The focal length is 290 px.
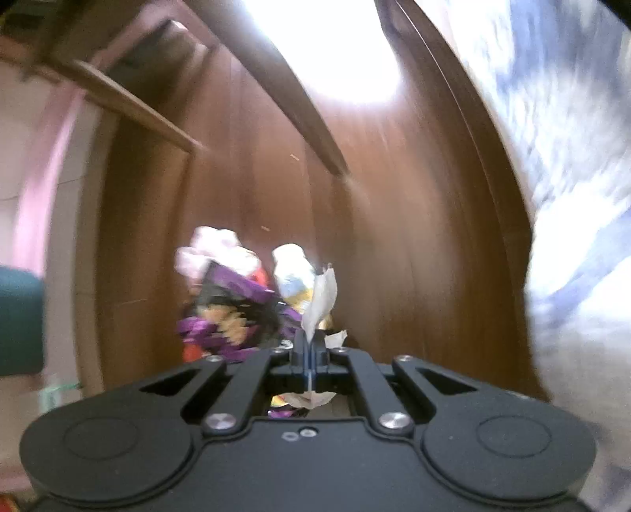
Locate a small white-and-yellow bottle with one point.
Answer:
(291, 268)

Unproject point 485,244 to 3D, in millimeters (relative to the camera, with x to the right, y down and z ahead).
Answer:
(259, -38, 384)

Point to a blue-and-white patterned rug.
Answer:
[572,158]

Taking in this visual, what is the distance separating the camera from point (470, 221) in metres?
0.39

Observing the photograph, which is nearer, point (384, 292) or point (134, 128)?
point (384, 292)

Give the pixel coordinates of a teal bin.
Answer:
[17, 319]

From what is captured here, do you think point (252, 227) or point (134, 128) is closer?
point (252, 227)

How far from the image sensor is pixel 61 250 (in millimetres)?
572

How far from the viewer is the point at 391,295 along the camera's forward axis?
0.44m

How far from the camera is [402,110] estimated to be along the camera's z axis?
0.46 m

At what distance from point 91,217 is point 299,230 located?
0.68m

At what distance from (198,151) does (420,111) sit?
493 millimetres

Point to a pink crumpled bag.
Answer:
(212, 251)

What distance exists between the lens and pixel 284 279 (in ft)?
1.39

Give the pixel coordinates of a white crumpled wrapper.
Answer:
(322, 299)

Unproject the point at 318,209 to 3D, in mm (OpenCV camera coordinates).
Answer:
(9, -105, 499)

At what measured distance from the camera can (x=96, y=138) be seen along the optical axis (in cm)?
70.4

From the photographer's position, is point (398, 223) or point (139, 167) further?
point (139, 167)

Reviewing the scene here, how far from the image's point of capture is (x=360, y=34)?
504 millimetres

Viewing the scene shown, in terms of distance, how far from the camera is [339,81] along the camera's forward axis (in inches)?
20.19

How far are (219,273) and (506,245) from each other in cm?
41.4

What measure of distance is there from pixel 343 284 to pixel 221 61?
0.71m
